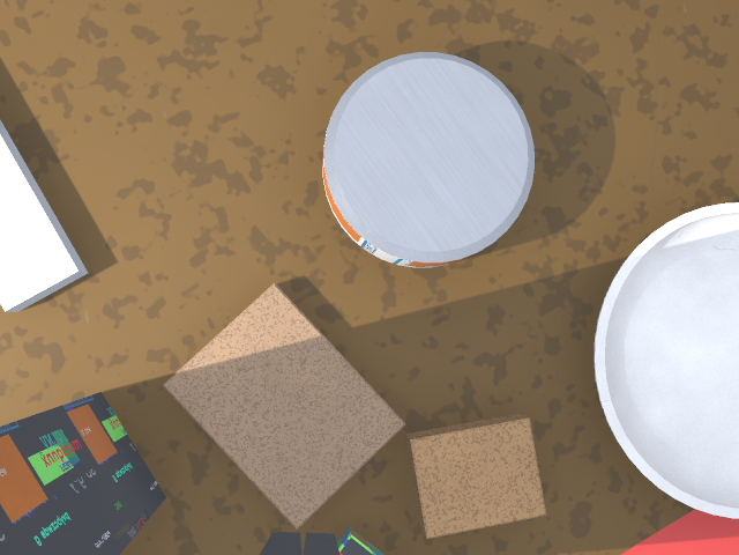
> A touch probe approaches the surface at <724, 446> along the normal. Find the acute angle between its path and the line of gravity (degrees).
0°
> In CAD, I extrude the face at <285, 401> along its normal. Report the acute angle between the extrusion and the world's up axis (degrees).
0°
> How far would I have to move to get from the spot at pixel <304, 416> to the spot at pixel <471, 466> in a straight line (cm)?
7.2 cm
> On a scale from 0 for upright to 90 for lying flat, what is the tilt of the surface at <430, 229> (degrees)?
90°
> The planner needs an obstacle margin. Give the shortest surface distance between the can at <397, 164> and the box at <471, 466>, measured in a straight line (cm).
6.9 cm
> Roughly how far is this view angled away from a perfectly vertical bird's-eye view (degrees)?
6°
